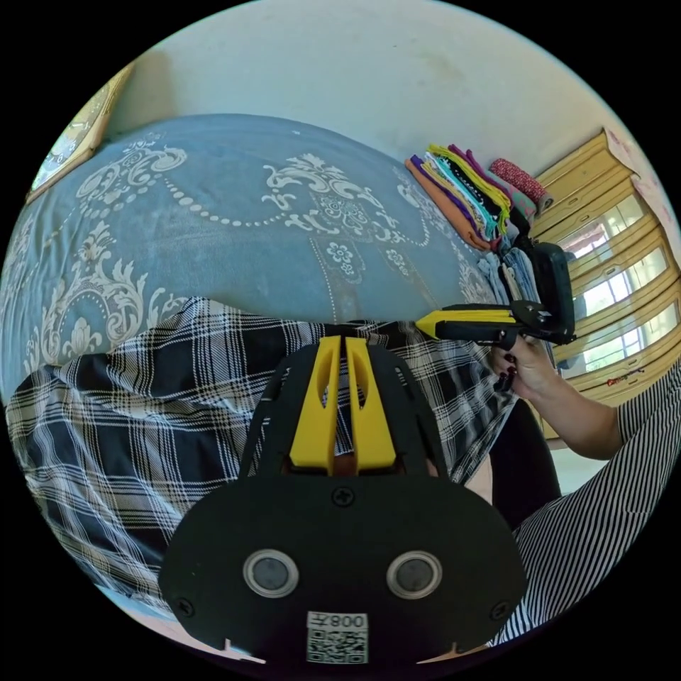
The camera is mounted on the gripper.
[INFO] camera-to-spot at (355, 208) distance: 0.402 m
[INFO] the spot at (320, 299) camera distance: 0.280 m
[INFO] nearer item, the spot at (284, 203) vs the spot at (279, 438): the spot at (279, 438)
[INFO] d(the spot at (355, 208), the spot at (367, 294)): 0.249 m
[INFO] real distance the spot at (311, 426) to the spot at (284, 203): 0.394 m
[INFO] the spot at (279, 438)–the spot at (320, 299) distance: 0.237 m
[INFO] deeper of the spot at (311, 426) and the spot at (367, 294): the spot at (367, 294)
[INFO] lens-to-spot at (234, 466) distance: 0.162 m
